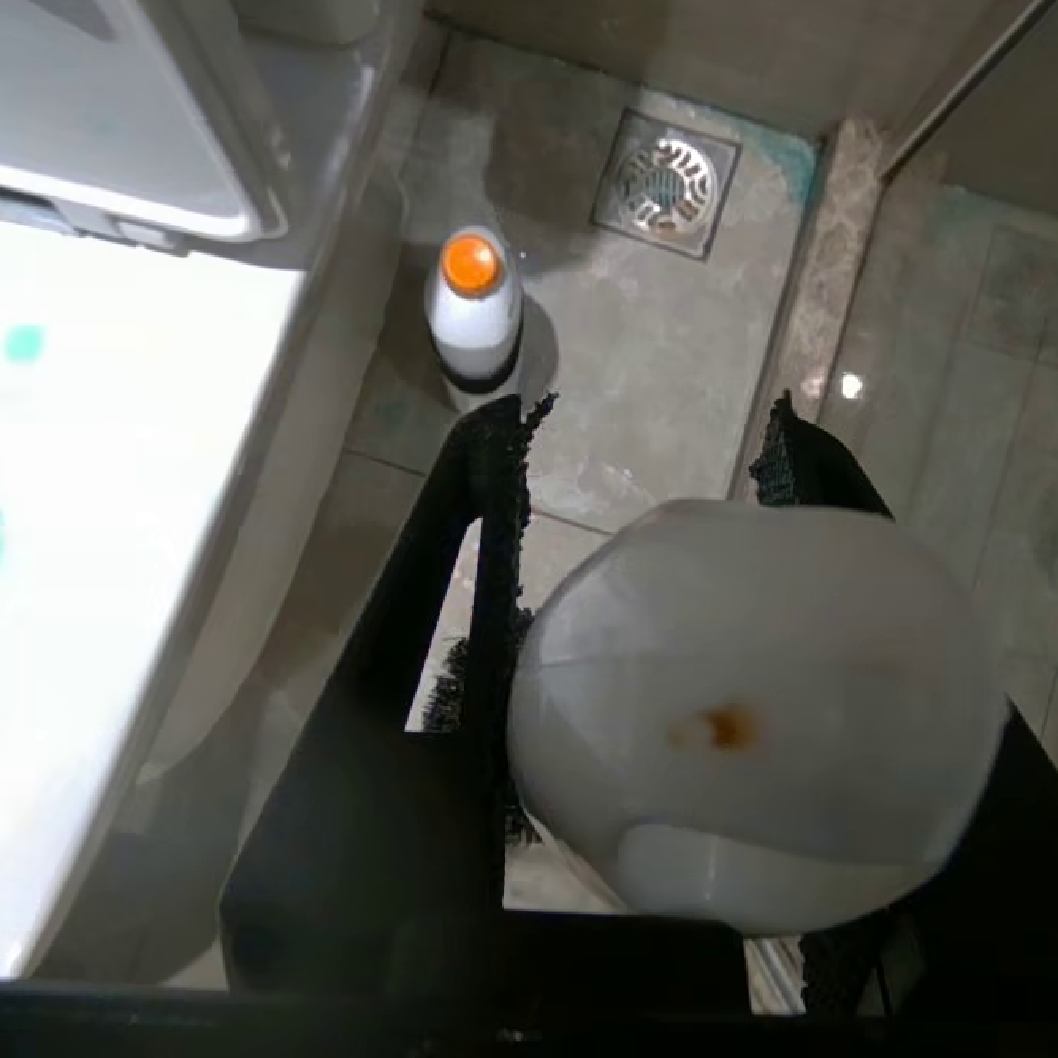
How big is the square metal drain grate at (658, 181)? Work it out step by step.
Real size: about 10.0 cm
Opposite edges: (607, 165), (723, 203)
Apparent size = sqrt((723 - 607)^2 + (203 - 165)^2) = 122 px
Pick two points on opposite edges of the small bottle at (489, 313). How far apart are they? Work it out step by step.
Real size: about 5.6 cm
Opposite edges: (429, 328), (522, 305)
Apparent size = sqrt((522 - 429)^2 + (328 - 305)^2) = 96 px
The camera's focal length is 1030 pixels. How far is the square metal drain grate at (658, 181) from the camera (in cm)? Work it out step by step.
Depth = focal length * real size / apparent size = 1030 * 10.0 / 122 = 84.4 cm
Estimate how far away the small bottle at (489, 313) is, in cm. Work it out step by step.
Depth = focal length * real size / apparent size = 1030 * 5.6 / 96 = 60.1 cm
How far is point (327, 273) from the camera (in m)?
0.426
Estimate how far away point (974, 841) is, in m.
0.075
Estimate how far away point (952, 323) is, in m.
0.816
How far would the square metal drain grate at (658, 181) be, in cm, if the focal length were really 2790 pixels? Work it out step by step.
Depth = focal length * real size / apparent size = 2790 * 10.0 / 122 = 228.7 cm
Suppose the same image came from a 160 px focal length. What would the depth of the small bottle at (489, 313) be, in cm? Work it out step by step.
Depth = focal length * real size / apparent size = 160 * 5.6 / 96 = 9.3 cm
